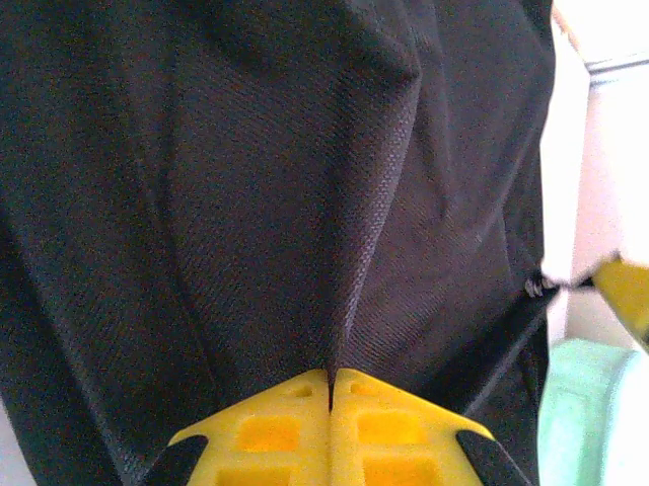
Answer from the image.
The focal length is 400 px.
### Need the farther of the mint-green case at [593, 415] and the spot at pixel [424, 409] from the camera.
The mint-green case at [593, 415]

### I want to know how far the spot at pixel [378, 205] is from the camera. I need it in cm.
9.4 centimetres

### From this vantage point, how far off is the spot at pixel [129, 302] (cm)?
9.2 centimetres

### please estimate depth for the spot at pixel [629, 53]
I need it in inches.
23.2 inches

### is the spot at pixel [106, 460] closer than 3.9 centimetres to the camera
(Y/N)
N

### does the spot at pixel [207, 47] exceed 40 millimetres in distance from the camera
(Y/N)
Y

